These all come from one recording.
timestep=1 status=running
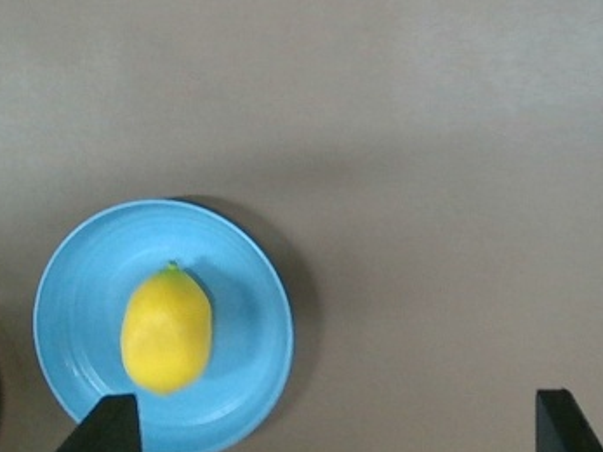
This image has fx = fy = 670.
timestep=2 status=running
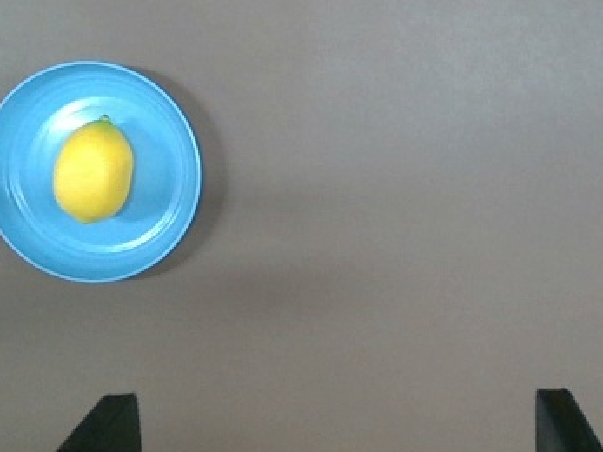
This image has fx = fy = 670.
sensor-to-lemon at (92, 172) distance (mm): 586
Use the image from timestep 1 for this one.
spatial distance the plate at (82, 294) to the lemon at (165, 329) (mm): 104
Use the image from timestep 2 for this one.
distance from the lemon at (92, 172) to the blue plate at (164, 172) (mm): 70
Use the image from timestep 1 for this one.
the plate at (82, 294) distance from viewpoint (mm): 554
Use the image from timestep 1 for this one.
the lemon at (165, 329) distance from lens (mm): 486
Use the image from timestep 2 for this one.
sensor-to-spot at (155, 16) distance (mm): 624
